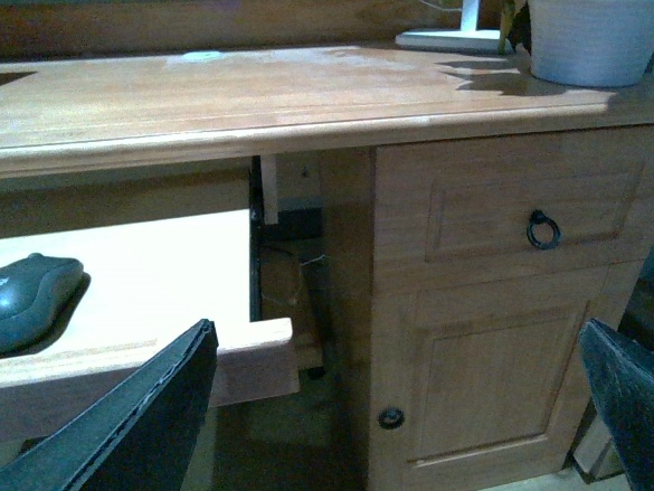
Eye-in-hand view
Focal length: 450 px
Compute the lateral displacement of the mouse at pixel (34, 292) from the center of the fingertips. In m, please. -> Left by 0.201 metres
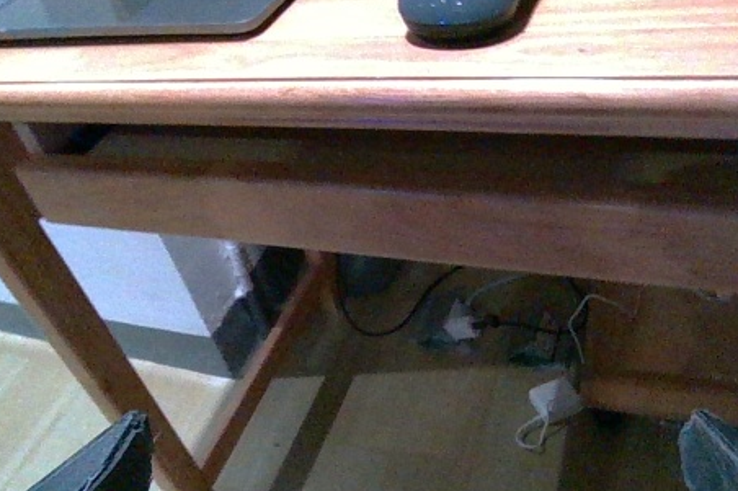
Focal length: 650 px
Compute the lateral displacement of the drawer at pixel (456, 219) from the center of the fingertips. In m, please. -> Right by 0.039 metres
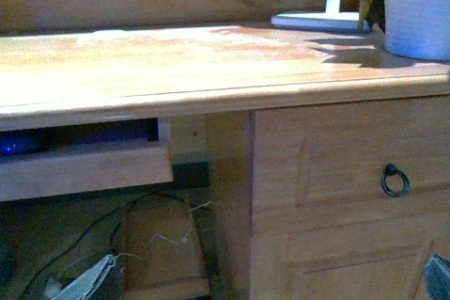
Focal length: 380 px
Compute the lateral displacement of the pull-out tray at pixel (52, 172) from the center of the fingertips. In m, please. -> Left by 0.206 metres
